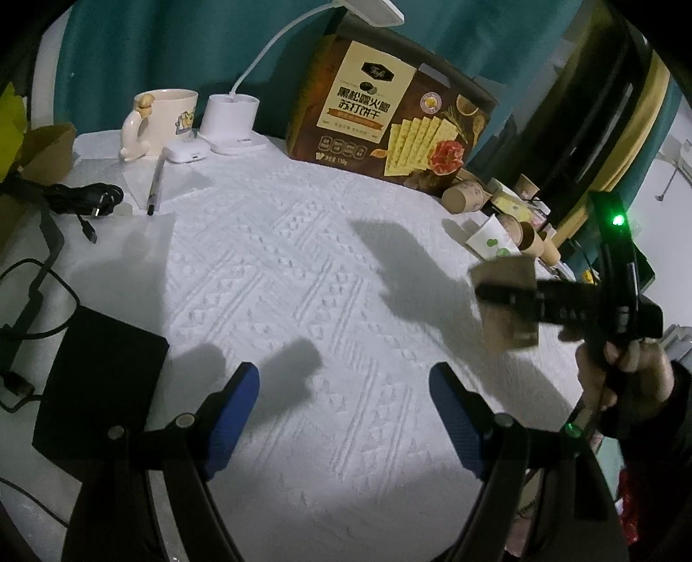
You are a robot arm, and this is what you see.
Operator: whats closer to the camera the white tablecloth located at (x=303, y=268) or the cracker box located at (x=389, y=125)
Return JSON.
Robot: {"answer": "white tablecloth"}
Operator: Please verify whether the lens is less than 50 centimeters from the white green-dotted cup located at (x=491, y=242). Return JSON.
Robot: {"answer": true}
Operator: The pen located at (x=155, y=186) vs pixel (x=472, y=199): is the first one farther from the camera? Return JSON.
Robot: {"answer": false}
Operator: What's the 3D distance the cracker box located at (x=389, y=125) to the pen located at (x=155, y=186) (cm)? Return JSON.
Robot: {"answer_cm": 35.1}
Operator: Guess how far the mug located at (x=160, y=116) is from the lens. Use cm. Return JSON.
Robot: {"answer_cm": 22.3}
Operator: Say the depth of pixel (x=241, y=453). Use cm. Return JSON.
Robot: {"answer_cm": 12.2}
